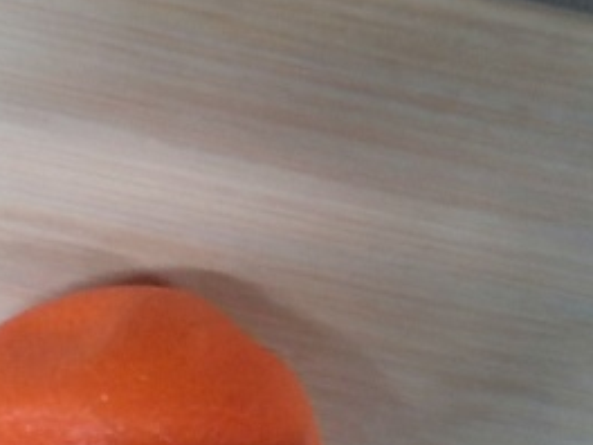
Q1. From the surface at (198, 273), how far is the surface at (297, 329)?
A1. 0.9 inches

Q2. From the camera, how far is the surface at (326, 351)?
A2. 6.9 inches

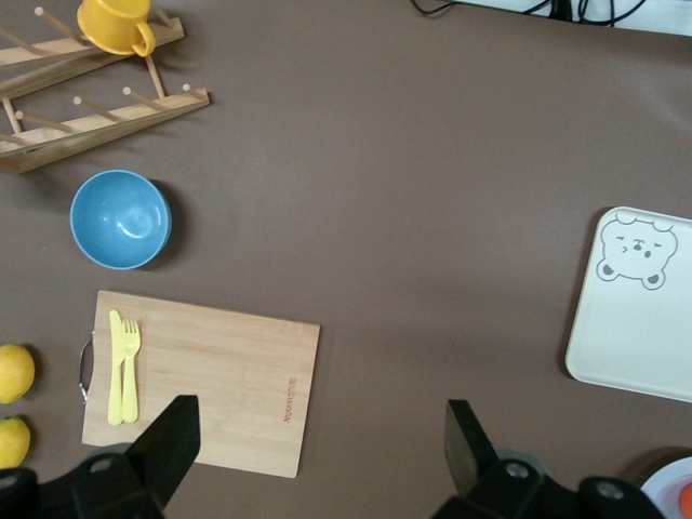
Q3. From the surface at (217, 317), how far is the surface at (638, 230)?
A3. 25.0 inches

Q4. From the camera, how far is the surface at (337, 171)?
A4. 24.1 inches

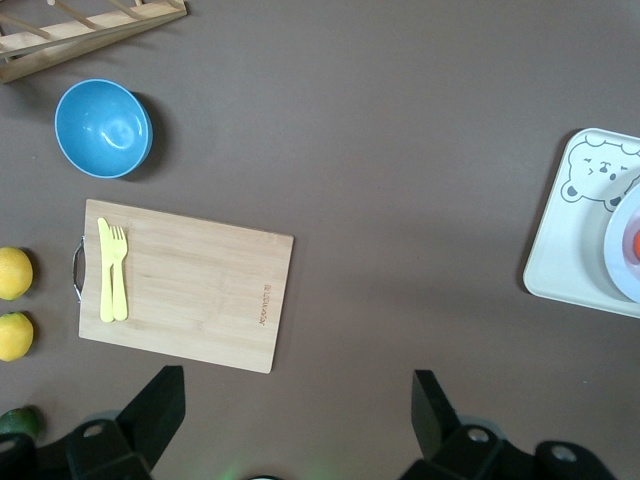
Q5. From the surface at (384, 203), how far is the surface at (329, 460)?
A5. 18.5 inches

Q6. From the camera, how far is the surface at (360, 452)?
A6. 27.2 inches

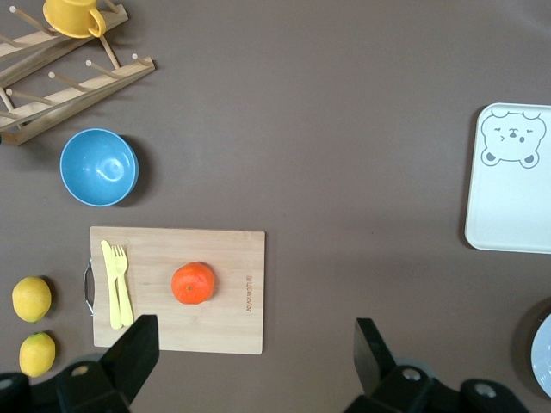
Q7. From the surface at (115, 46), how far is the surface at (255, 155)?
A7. 12.8 inches

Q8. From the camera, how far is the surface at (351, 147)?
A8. 24.1 inches

